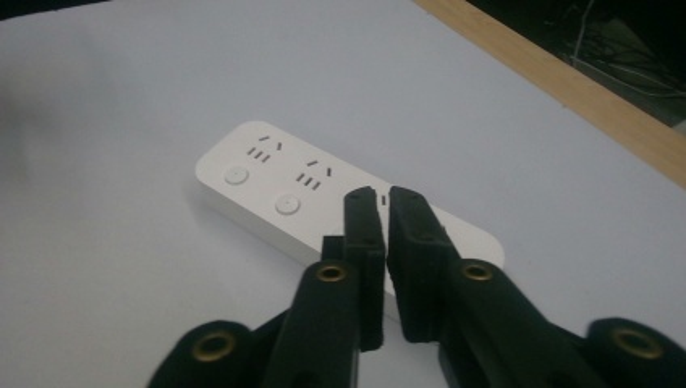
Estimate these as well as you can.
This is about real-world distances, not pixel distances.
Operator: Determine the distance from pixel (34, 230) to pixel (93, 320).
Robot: 3.3in
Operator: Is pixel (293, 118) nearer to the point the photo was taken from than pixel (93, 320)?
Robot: nope
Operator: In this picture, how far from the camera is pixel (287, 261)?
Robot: 9.1in
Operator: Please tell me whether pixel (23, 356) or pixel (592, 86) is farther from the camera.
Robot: pixel (592, 86)
